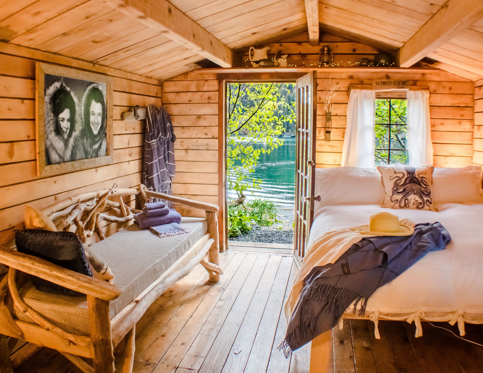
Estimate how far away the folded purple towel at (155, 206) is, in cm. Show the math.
Endpoints: (143, 207), (165, 204)
Actual span ≈ 20.2 cm
Span in pixels = √((165 − 143)² + (207 − 204)²) = 22 px
Focal length ≈ 380 px
Depth = focal length × actual span ÷ span in pixels = 380 × 20.2 ÷ 22 = 348.9 cm
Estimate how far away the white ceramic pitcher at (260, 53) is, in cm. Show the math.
Endpoints: (249, 49), (269, 49)
Actual span ≈ 21.6 cm
Span in pixels = 269 − 249 = 20 px
Depth = focal length × actual span ÷ span in pixels = 380 × 21.6 ÷ 20 = 410.4 cm
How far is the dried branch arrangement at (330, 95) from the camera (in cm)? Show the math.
Endpoints: (335, 84), (326, 113)
Actual span ≈ 32.7 cm
Span in pixels = √((335 − 326)² + (113 − 84)²) = 30 px
Depth = focal length × actual span ÷ span in pixels = 380 × 32.7 ÷ 30 = 414.2 cm
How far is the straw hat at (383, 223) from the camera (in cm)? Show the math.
Endpoints: (358, 229), (413, 231)
Actual span ≈ 35.6 cm
Span in pixels = √((413 − 358)² + (231 − 229)²) = 55 px
Depth = focal length × actual span ÷ span in pixels = 380 × 35.6 ÷ 55 = 246.0 cm
